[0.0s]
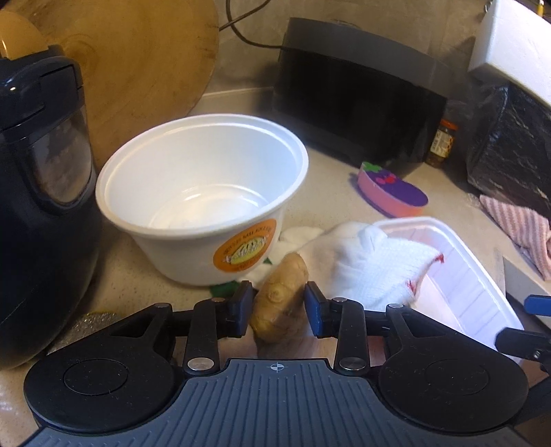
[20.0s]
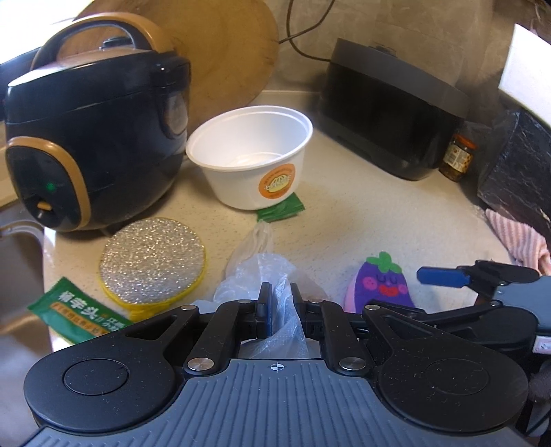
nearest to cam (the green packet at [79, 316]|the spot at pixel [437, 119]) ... the green packet at [79, 316]
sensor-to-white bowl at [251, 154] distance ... 35.5 cm
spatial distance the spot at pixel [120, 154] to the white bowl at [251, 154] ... 20.3 cm
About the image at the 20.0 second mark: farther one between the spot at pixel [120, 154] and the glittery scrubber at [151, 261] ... the glittery scrubber at [151, 261]
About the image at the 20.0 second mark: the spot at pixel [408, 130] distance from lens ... 41.4 cm
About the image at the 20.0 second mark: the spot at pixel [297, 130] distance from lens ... 30.6 cm
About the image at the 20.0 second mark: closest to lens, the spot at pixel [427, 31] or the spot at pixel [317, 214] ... the spot at pixel [317, 214]
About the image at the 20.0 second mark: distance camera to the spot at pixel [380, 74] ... 39.1 cm
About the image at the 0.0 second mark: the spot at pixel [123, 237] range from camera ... 22.2 cm
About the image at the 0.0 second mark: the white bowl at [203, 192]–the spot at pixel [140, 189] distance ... 6.5 cm
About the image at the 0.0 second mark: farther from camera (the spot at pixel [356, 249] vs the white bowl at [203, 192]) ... the white bowl at [203, 192]
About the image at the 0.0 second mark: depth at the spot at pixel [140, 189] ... 19.0 cm
